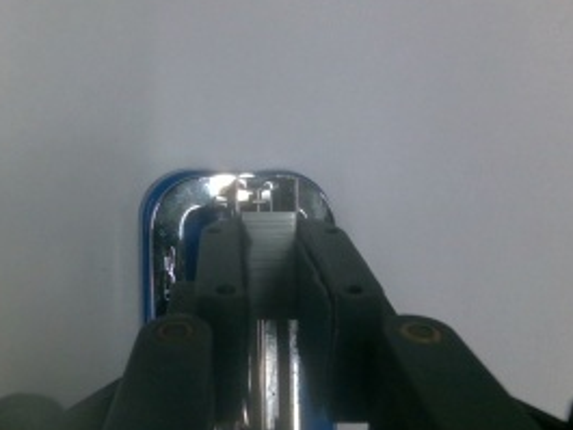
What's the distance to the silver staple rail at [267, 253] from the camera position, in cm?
9.3 cm
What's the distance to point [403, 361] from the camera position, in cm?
6.3 cm
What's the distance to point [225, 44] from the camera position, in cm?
15.1 cm
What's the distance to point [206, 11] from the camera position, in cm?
15.0 cm
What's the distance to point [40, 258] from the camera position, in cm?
12.9 cm
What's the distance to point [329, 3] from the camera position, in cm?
16.2 cm
